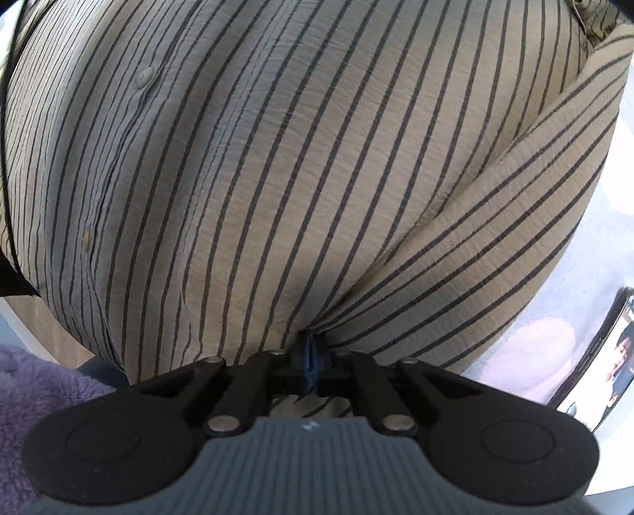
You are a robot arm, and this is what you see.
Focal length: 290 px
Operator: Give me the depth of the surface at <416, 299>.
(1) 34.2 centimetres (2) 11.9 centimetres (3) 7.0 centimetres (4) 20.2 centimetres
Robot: (2)
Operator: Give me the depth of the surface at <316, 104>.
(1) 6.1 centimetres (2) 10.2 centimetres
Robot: (2)
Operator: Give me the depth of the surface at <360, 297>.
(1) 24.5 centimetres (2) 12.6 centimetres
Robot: (2)
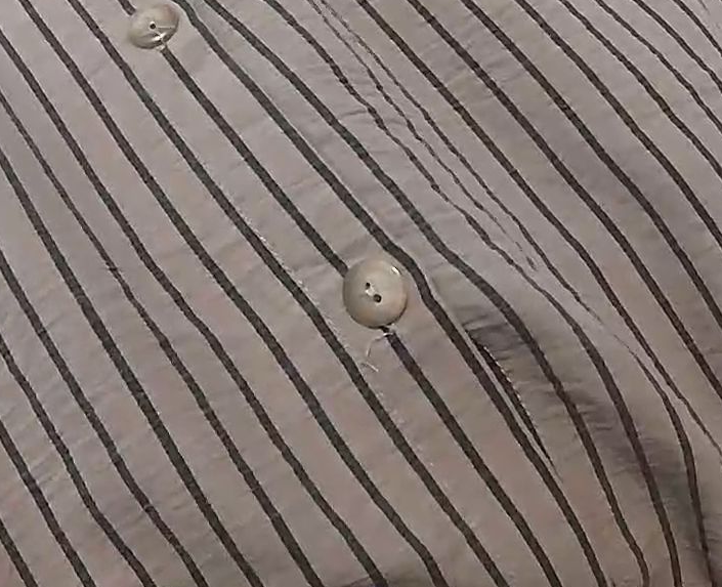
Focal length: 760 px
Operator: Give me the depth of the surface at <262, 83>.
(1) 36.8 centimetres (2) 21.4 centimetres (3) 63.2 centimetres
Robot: (2)
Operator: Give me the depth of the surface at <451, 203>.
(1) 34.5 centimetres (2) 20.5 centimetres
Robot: (2)
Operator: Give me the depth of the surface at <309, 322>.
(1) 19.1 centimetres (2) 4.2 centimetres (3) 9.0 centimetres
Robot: (1)
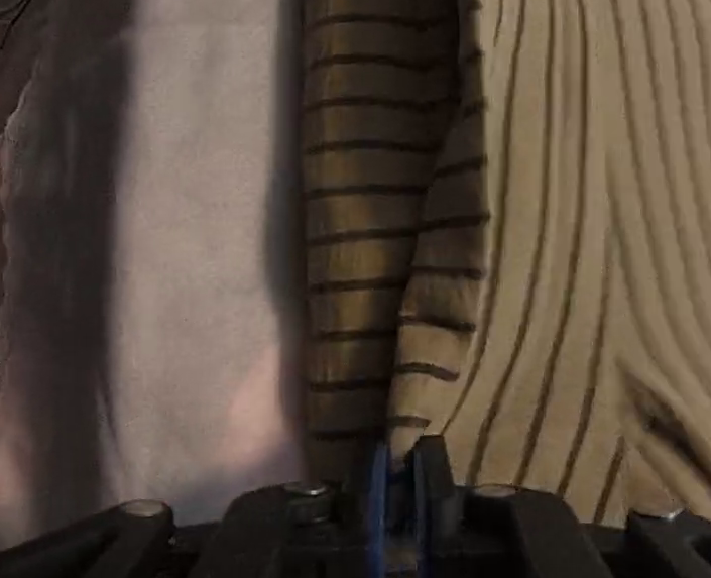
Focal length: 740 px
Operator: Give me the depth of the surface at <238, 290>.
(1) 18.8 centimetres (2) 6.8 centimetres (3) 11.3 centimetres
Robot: (1)
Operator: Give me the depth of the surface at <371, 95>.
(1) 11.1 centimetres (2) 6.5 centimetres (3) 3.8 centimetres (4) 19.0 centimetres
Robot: (4)
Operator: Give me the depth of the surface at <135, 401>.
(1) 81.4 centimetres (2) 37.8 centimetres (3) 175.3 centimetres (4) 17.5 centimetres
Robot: (4)
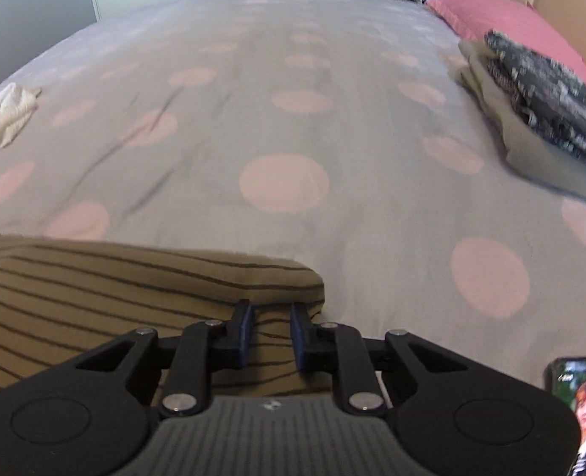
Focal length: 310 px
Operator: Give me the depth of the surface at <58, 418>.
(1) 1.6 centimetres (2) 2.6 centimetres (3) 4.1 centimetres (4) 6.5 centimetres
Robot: (3)
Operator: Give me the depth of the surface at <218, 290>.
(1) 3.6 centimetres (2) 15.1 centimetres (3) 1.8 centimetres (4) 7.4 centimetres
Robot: (2)
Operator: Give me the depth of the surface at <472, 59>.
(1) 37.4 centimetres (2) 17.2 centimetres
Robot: (1)
